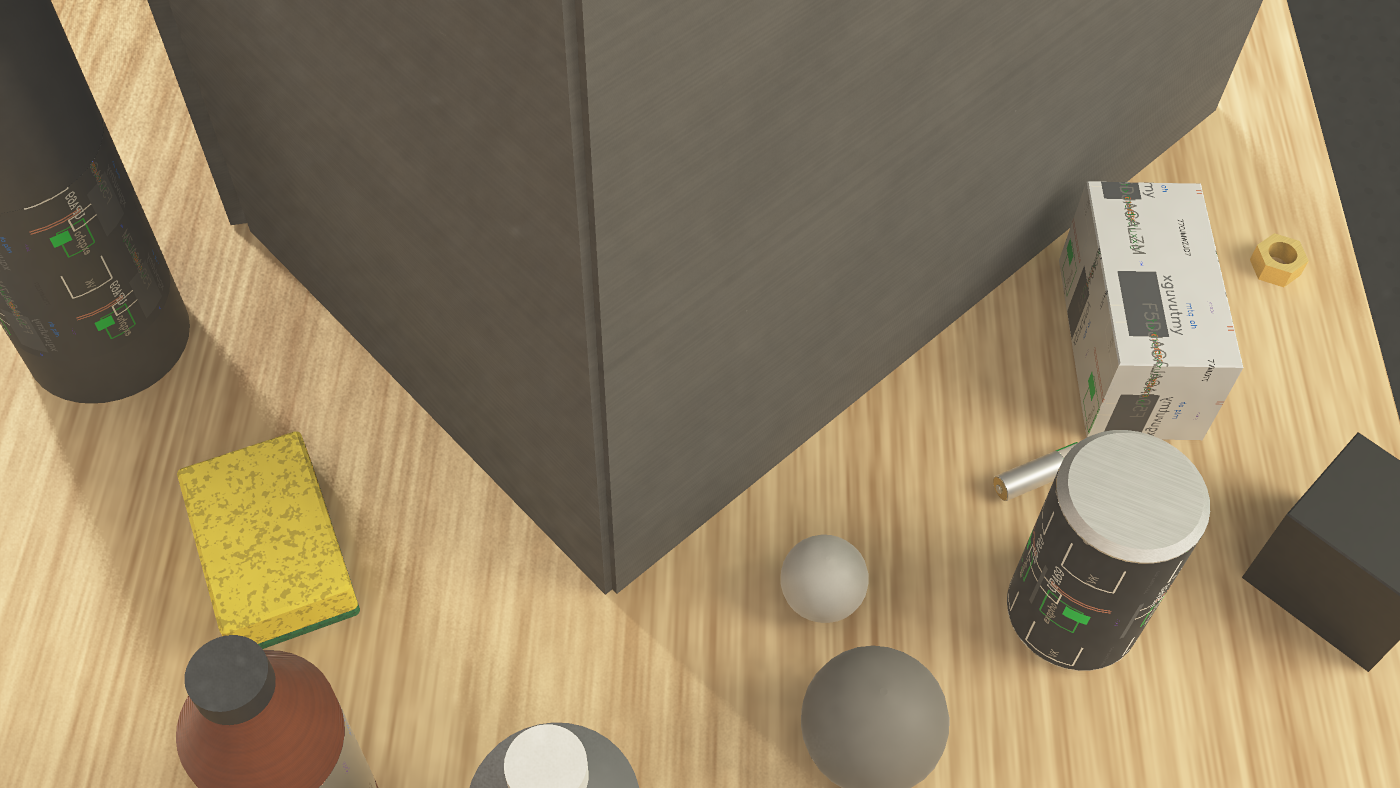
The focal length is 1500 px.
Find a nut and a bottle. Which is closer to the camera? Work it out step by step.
Nut: at (1281, 251), depth ≈ 87.3 cm
Bottle: at (264, 722), depth ≈ 56.0 cm
Depths: 56.0 < 87.3
Closer: bottle
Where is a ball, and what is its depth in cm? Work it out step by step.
Location: (824, 578)
Edge pixels: (781, 579), (868, 579)
Size in pixels = 868 - 781 = 87 px
Physical size ≈ 4.1 cm
Distance from the camera = focal length · physical size / size in pixels = 1500 · 4.1 / 87 = 70.7 cm
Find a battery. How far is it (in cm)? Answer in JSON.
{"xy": [1030, 474], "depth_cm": 77.6}
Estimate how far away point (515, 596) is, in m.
0.747
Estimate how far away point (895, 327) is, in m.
0.786
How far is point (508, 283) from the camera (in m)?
0.597
